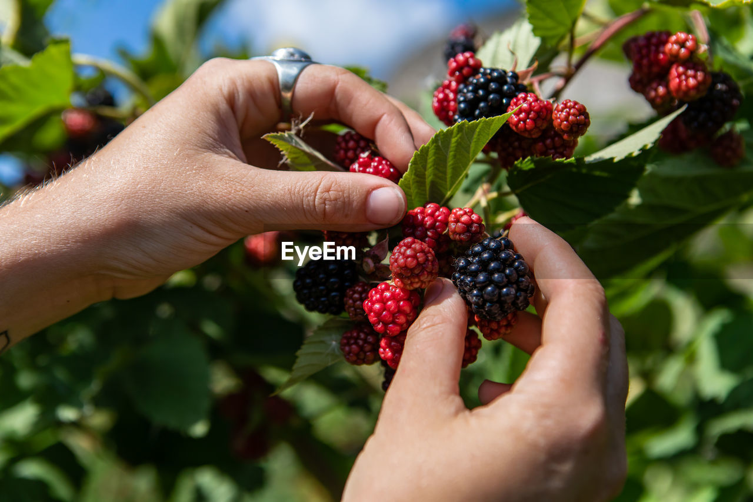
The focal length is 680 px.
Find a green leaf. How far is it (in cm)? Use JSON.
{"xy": [582, 181], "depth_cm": 20.3}
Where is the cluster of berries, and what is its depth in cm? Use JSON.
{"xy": [413, 277], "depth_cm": 17.8}
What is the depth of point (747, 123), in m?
0.248
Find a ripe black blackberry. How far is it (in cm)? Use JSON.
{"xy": [494, 279], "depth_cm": 17.4}
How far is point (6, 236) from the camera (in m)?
0.218
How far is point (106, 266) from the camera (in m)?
0.227
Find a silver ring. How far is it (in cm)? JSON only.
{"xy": [287, 73], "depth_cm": 23.4}
